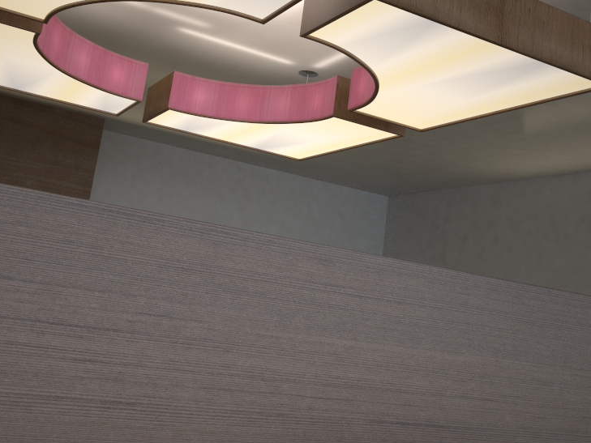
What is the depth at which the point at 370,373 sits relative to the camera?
1345 millimetres

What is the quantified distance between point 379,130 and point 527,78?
1155 millimetres

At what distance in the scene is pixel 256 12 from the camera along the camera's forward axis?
2.50 metres

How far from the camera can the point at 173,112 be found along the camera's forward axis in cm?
405

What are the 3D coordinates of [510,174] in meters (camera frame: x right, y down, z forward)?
(2.12, -0.47, 7.17)

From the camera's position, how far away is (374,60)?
2.84 metres

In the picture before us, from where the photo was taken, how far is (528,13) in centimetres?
258

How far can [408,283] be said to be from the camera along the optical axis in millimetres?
1398

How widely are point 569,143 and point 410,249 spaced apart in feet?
10.4

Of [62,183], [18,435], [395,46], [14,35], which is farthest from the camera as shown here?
[62,183]

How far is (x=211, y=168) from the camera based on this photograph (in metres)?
8.10

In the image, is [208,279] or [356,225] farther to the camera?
[356,225]

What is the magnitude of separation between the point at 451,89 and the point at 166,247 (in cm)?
219

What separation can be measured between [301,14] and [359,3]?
1671 mm

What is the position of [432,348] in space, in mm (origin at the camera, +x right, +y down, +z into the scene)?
(261, 241, 1418)

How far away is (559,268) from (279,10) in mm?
5150

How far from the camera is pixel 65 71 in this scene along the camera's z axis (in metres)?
3.50

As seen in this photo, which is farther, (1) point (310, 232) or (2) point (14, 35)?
(1) point (310, 232)

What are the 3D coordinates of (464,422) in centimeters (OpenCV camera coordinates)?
(33, 38, 145)

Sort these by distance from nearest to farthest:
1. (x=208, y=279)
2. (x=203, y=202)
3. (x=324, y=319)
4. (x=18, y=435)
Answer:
(x=18, y=435) < (x=208, y=279) < (x=324, y=319) < (x=203, y=202)

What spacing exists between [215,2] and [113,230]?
61.0 inches

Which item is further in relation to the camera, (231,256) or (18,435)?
(231,256)

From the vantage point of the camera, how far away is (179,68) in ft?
16.8
